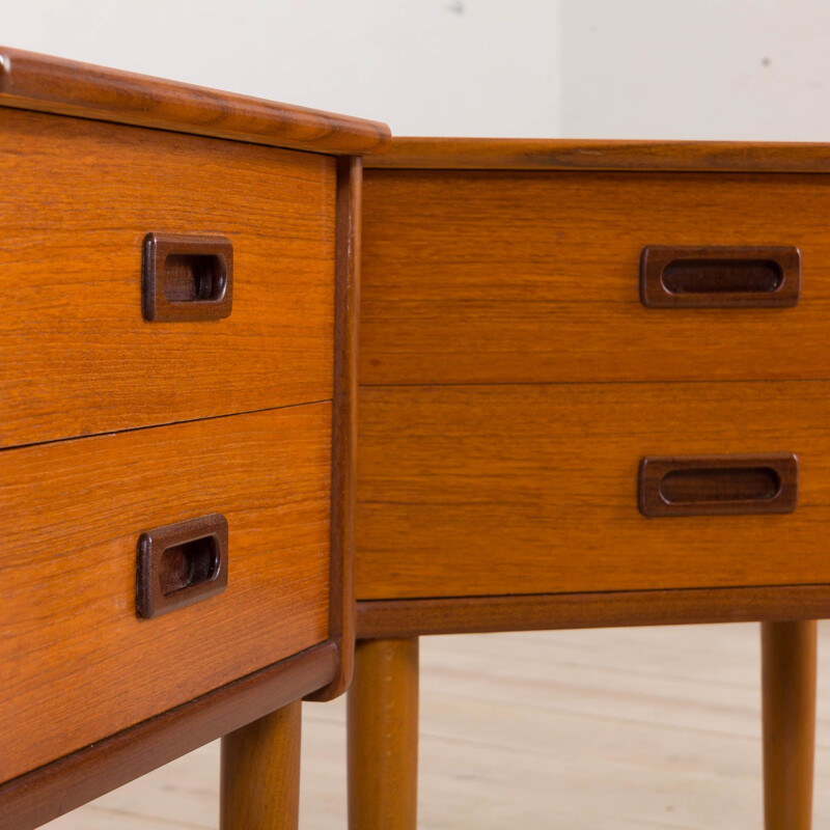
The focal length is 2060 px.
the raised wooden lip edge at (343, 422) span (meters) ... 0.3
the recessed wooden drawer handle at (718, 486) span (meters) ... 0.1
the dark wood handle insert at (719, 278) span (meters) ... 0.1
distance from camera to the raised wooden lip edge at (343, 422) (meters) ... 1.2
